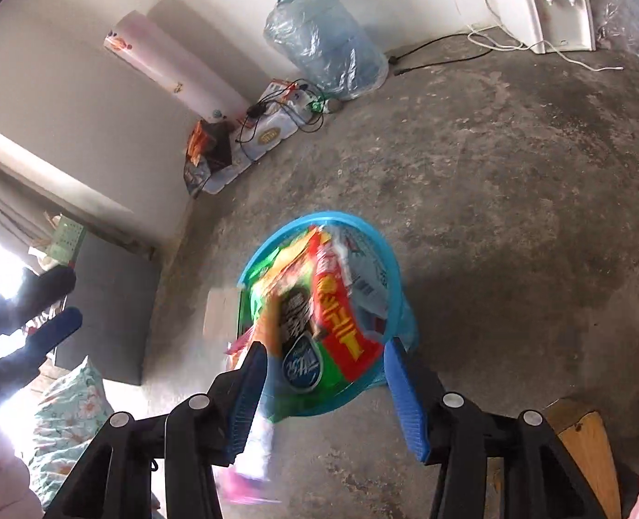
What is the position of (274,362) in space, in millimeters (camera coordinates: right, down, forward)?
(-44, 99, 261)

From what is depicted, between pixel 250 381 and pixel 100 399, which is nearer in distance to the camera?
pixel 250 381

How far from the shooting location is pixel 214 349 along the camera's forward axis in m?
0.744

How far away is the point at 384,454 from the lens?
388 mm

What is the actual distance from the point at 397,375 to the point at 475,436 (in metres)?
0.043

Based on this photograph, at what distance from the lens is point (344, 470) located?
0.410m

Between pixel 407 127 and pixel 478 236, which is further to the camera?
pixel 407 127

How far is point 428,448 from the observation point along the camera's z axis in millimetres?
61

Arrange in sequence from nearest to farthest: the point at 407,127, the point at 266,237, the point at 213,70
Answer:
1. the point at 407,127
2. the point at 266,237
3. the point at 213,70

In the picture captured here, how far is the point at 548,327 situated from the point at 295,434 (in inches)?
19.91

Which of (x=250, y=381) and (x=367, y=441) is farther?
(x=367, y=441)

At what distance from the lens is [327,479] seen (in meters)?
0.418

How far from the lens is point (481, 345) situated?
37.8 cm

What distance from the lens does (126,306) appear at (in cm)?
101.1

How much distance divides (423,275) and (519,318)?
18.9 centimetres

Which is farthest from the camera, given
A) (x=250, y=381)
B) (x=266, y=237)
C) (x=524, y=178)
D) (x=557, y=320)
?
(x=266, y=237)

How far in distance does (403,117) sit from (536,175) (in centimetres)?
39.6

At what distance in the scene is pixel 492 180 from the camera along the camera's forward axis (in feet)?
1.555

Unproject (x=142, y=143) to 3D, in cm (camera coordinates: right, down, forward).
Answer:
(-79.5, -53.6, 103.1)

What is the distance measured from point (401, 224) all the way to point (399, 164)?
170 millimetres

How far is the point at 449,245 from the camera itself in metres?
0.481

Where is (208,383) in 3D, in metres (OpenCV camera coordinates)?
(-0.314, 0.344, 0.704)

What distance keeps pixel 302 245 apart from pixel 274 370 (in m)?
0.143
